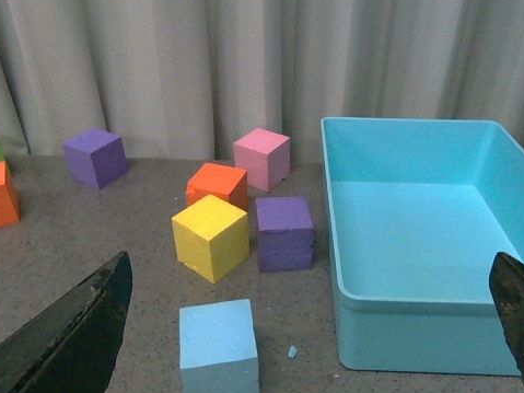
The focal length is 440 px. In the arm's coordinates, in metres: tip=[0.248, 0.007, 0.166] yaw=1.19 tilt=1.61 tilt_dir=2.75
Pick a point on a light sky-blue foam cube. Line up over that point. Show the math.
Light sky-blue foam cube: pixel (218, 341)
Where the gripper would land: below the image
Gap right in the image ≈ -0.052 m
Gap up in the image ≈ 0.161 m
Image right, in the arm's axes = (cos(yaw), sin(yaw)) = (cos(1.19), sin(1.19)) = (0.372, 0.928)
Image up, in the arm's axes = (-sin(yaw), cos(yaw)) = (-0.928, 0.372)
Move = gap right * image right + gap up * image up = -0.052 * (0.372, 0.928) + 0.161 * (-0.928, 0.372) = (-0.169, 0.012) m
Target = tip + move = (0.248, 0.007) + (-0.169, 0.012) = (0.079, 0.019) m
Length of the move = sqrt((-0.169)^2 + 0.012^2) = 0.169 m
Lined up before moving (within 0.02 m)? 0.169 >= 0.02, so no
